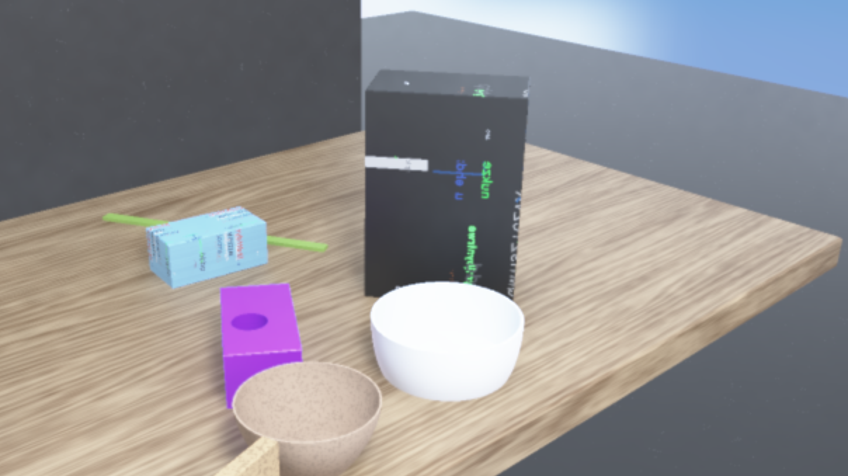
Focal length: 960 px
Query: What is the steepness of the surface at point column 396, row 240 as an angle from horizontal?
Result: roughly 90°
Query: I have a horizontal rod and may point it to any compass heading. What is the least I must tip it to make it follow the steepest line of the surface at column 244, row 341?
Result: roughly 0°
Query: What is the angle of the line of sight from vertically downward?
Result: roughly 67°
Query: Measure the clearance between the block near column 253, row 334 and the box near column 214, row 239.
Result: roughly 3.5 inches
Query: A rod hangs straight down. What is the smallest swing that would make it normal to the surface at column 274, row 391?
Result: roughly 71°
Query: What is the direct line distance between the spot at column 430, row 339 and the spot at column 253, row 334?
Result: roughly 5.3 inches
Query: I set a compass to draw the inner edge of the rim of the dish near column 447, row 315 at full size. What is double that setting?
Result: roughly 3.8 inches
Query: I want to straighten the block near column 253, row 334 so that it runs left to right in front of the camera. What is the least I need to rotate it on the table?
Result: roughly 78°
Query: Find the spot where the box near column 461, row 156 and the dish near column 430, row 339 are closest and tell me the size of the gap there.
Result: roughly 1.7 inches
